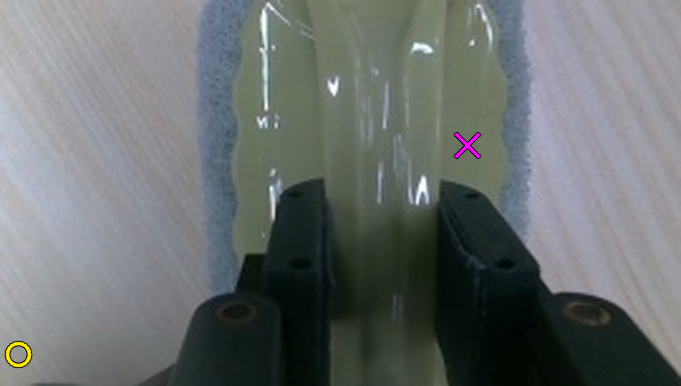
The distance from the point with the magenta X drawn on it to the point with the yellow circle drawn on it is 17.3cm.
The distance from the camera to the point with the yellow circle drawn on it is 19.1cm.
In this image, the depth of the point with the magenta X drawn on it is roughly 12.0cm.
